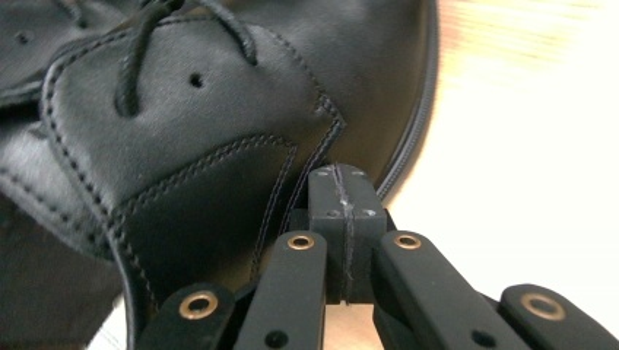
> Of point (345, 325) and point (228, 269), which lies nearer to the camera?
Point (228, 269)
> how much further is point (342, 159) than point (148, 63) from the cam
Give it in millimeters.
35 mm
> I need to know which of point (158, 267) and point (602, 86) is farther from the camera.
Point (602, 86)
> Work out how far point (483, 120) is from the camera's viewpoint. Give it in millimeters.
140 mm
